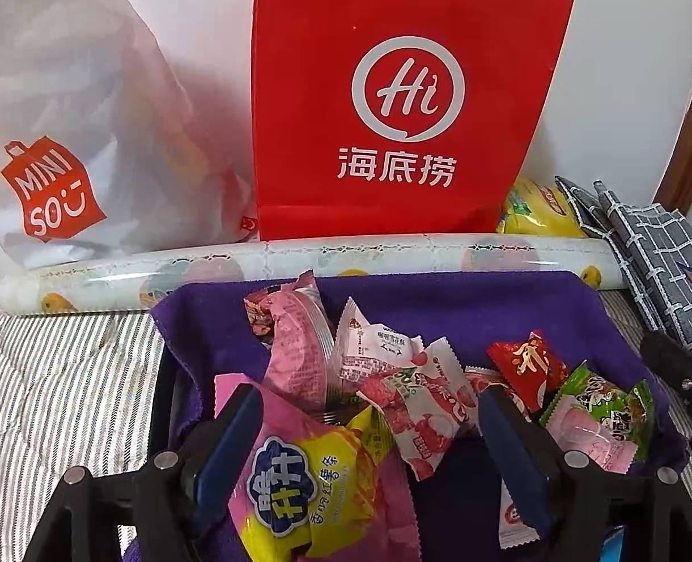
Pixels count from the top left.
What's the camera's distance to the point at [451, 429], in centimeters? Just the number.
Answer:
16.5
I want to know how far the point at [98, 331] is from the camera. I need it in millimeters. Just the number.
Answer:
228
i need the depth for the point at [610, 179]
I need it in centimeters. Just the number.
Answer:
43.1
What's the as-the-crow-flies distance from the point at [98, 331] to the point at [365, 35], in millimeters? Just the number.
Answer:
296
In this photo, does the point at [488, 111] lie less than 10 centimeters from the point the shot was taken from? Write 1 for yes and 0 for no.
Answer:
0
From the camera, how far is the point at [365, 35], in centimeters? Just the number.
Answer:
19.2
